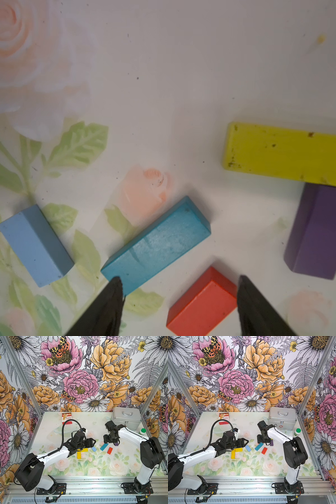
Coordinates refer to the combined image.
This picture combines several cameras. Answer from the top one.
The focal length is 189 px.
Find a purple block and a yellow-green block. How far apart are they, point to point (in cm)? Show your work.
Purple block: pixel (322, 230), depth ≈ 12.6 cm
Yellow-green block: pixel (302, 155), depth ≈ 11.7 cm
Offset in the image plane ≈ 5.0 cm
Depth offset = 12.6 - 11.7 = 0.9 cm
Straight-line distance = √(offset in the image plane² + depth offset²) = √(5.0² + 0.9²) = 5.1 cm
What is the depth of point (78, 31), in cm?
13.0
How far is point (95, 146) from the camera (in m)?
0.145
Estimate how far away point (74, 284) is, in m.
0.176
